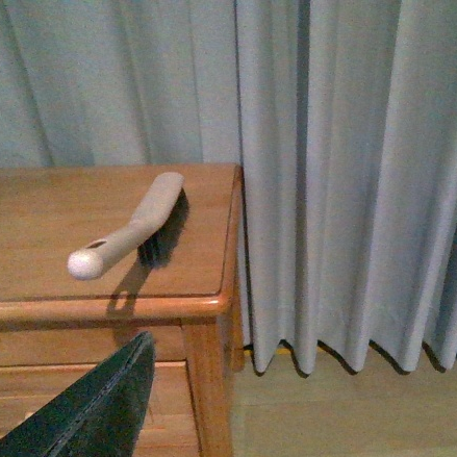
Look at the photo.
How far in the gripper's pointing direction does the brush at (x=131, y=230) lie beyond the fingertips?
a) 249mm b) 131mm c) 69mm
a
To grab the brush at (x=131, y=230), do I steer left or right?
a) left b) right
a
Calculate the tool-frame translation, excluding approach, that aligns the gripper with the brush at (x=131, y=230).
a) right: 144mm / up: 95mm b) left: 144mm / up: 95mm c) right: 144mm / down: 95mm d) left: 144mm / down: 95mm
d
